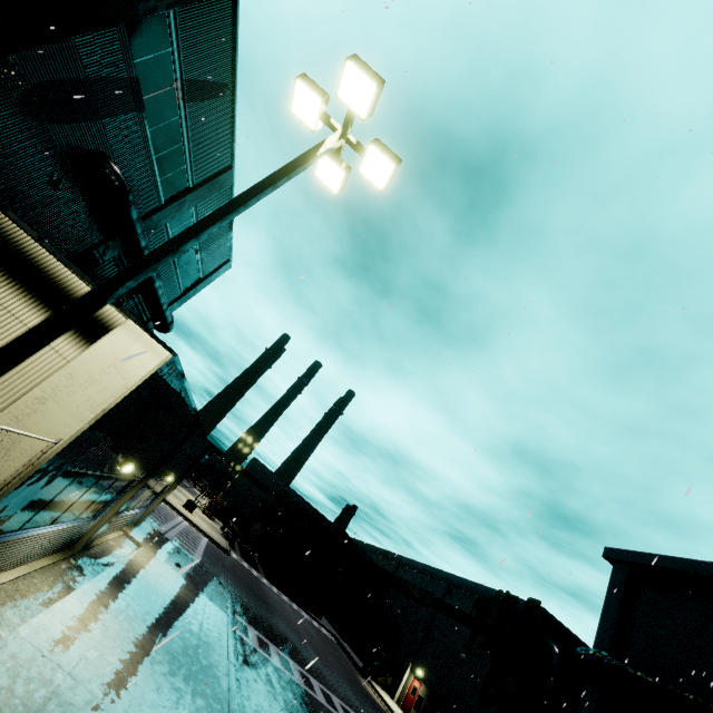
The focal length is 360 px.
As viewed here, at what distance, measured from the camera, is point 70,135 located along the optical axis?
10.6 metres

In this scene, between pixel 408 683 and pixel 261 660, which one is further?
pixel 408 683

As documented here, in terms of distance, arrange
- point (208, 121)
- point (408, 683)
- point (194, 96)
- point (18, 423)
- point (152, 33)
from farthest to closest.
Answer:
point (408, 683) → point (208, 121) → point (194, 96) → point (152, 33) → point (18, 423)

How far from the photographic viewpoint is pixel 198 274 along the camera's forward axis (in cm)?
2316

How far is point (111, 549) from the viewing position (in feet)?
44.5

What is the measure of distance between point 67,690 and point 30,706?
0.90 metres

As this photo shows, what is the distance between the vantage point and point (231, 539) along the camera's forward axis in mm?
47781

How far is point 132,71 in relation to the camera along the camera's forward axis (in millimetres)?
10789

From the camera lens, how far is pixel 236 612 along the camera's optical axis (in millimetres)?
19328

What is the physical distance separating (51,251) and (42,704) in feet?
23.5

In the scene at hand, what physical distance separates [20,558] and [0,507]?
451cm

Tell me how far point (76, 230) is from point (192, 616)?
14.9 m

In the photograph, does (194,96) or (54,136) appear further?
(194,96)

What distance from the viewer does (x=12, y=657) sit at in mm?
5812

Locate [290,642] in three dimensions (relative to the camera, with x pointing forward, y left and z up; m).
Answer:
(22.34, 4.15, -17.91)

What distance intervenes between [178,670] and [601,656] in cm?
2138

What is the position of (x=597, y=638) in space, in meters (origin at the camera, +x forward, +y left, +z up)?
(20.53, -13.89, -16.26)

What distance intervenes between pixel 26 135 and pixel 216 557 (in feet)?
98.2

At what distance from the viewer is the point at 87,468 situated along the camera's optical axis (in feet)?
24.2

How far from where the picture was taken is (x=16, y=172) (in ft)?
33.3

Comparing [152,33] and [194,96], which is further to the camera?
[194,96]

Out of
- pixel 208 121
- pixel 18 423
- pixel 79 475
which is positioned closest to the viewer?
pixel 18 423

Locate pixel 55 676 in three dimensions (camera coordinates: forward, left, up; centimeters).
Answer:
(611, 516, -549)
